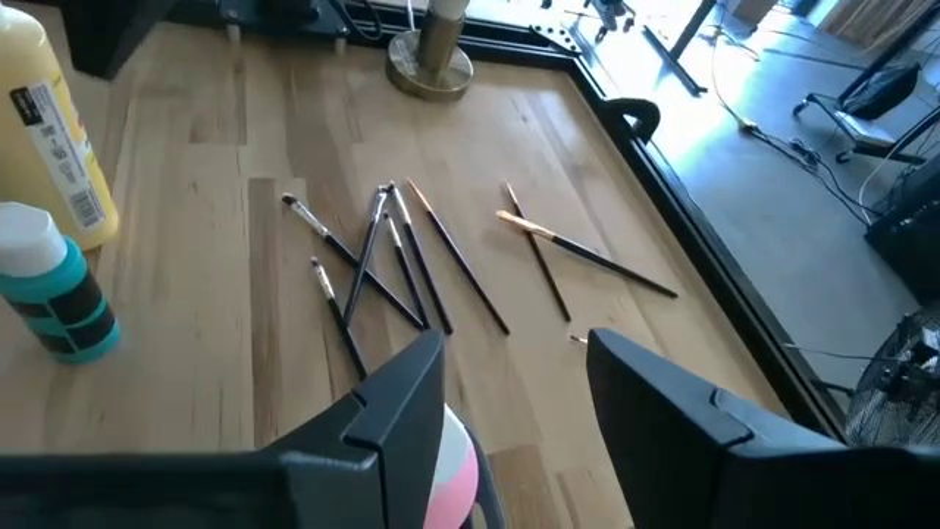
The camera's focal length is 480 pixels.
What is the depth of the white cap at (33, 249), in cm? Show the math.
Actual size ≈ 3.0 cm
Edge pixels: (33, 207), (33, 275)
Size in pixels = 275 − 207 = 68 px
Distance from the camera = focal length × actual size ÷ size in pixels = 480 × 3.0 ÷ 68 = 21.2 cm
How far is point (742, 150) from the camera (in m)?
2.562
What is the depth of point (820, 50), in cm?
396.4
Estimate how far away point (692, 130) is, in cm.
254.2
